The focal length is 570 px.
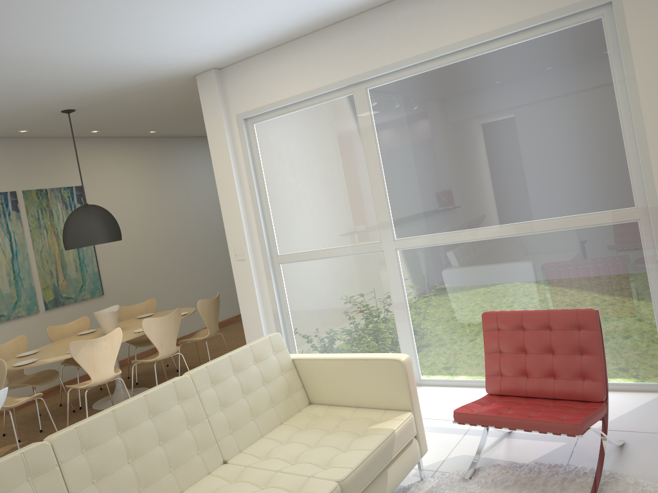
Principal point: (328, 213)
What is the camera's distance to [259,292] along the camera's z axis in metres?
5.63

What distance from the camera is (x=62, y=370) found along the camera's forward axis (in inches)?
279

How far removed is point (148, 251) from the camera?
27.6 feet

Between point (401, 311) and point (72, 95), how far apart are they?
3820mm

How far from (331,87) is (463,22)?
1257 millimetres

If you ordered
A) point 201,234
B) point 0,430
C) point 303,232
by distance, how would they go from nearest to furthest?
1. point 303,232
2. point 0,430
3. point 201,234

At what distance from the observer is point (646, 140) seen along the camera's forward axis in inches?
146

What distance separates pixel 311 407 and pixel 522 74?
2.76 metres

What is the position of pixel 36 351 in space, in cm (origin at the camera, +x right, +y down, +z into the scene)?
(-302, 143, 588)

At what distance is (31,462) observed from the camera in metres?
2.29

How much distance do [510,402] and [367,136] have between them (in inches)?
97.1

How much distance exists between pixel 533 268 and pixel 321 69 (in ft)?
7.95

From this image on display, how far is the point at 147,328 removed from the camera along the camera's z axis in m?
5.62

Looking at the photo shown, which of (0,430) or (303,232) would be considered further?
(0,430)

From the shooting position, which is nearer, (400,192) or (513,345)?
(513,345)

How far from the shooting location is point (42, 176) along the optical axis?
7.23 metres

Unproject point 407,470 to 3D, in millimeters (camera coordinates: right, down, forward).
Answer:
(424, 1390, 3064)

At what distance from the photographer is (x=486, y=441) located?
3.63m

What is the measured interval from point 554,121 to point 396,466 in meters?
2.59

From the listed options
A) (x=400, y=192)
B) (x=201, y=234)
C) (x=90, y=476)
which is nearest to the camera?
(x=90, y=476)

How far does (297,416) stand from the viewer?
11.3ft

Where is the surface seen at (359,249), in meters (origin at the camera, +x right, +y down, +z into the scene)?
(0.27, 0.32, 5.06)

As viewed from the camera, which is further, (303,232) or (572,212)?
(303,232)
